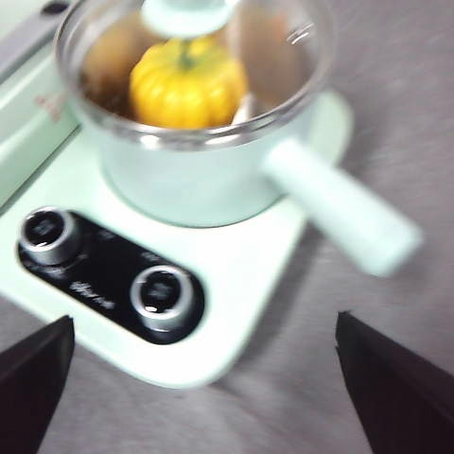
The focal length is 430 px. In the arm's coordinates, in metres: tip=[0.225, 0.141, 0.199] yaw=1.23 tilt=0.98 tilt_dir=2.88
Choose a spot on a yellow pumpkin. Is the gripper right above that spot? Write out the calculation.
Yellow pumpkin: pixel (182, 91)
Spot straight below the gripper: (236, 433)
Error right in the picture ≈ -0.023 m
Error up in the picture ≈ 0.186 m
Picture right, in the arm's axes = (cos(yaw), sin(yaw)) = (cos(1.23), sin(1.23)) = (0.334, 0.942)
Picture up, in the arm's axes = (-sin(yaw), cos(yaw)) = (-0.942, 0.334)
Move = error right · picture right + error up · picture up = -0.023 · (0.334, 0.942) + 0.186 · (-0.942, 0.334) = (-0.183, 0.040) m
New position = tip + move = (0.225, 0.141) + (-0.183, 0.040) = (0.042, 0.181) m
Length of the move = √((-0.183)² + 0.040²) = 0.187 m
Lined up (within 0.02 m)? 0.187 ≥ 0.02, so no
